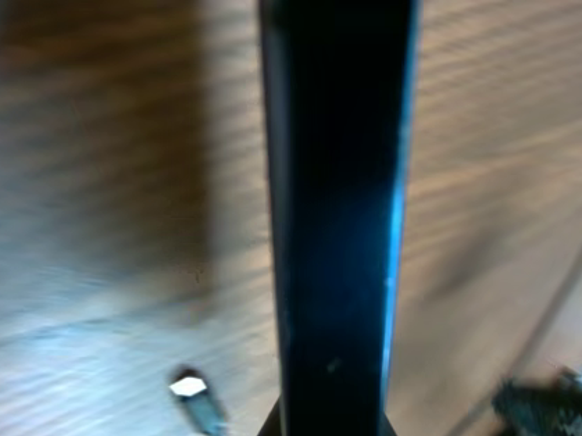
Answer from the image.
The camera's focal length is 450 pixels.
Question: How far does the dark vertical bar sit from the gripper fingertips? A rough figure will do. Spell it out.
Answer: eight centimetres

